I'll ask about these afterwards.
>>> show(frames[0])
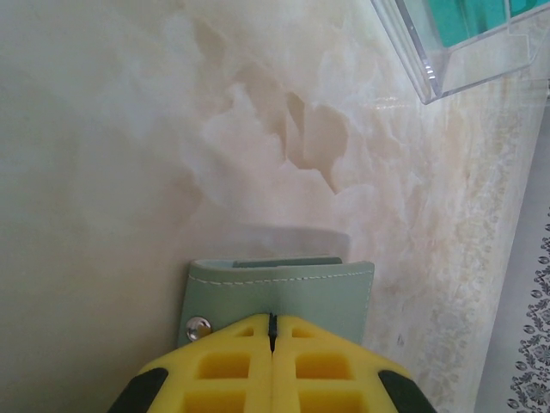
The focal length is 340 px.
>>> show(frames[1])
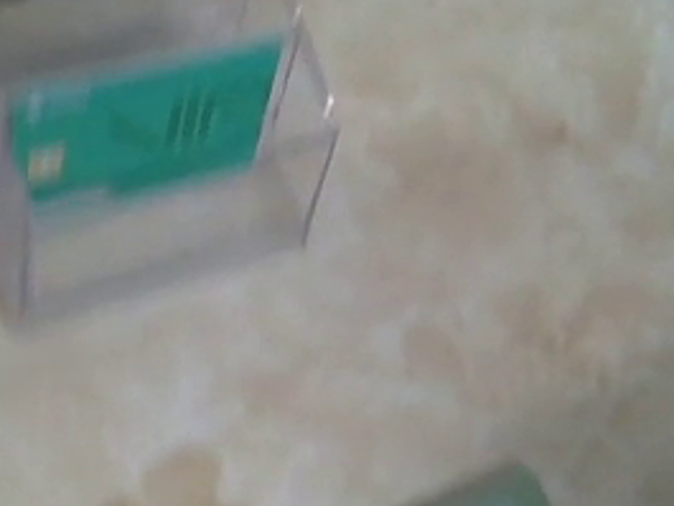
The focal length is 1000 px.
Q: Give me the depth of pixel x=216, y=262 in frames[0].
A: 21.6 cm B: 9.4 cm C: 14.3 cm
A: B
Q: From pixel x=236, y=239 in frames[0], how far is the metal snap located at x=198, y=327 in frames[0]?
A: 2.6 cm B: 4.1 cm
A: A
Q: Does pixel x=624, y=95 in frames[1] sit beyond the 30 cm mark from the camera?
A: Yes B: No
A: A
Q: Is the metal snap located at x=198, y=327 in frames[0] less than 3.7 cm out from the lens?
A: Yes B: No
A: B
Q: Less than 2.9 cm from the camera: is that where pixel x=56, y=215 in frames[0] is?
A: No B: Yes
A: A
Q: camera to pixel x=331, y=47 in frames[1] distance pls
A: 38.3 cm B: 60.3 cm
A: A
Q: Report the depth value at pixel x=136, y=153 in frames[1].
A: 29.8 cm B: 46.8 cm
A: A
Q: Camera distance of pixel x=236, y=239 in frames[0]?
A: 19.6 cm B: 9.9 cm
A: B
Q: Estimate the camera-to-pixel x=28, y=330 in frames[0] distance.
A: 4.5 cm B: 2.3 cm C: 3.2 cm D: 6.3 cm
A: D
